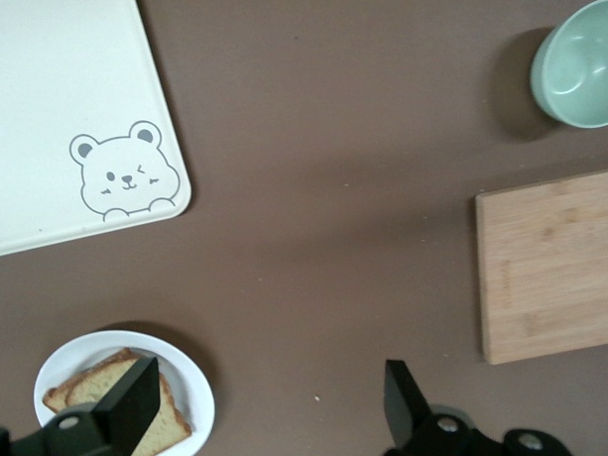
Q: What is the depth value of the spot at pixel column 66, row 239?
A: Estimated at 45.6 centimeters.
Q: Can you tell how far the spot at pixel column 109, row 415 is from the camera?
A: Estimated at 11.2 centimeters.
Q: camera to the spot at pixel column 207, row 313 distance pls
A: Close to 49.5 centimeters.
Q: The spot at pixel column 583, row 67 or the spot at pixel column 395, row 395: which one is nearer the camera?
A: The nearer one is the spot at pixel column 395, row 395.
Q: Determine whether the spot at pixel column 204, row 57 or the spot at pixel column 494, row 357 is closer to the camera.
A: Going with the spot at pixel column 204, row 57.
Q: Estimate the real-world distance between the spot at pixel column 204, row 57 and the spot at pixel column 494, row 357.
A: 52.3 centimeters or so.
